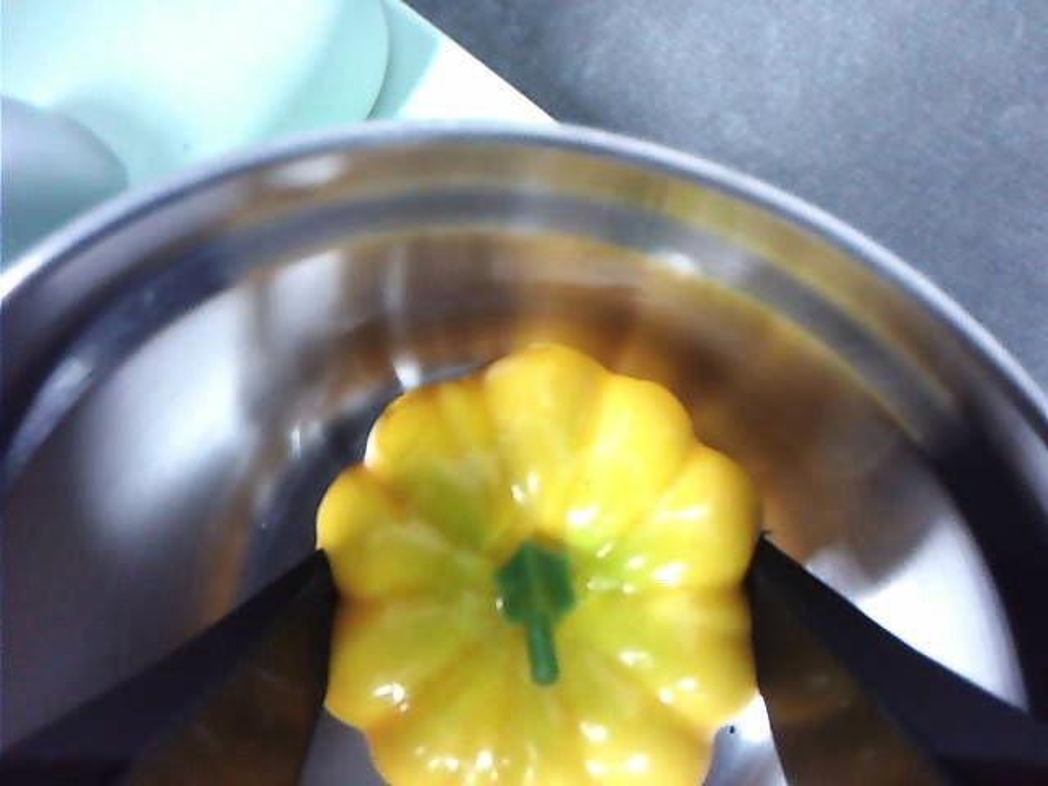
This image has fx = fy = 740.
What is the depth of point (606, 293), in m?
0.119
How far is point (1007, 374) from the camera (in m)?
0.108
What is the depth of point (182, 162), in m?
0.133
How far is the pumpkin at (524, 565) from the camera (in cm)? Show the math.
Actual size ≈ 5.9 cm
Opposite edges: (333, 565), (747, 565)
Size in pixels = 747 - 333 = 414 px
Distance = focal length · actual size / size in pixels = 740 · 5.9 / 414 = 10.5 cm
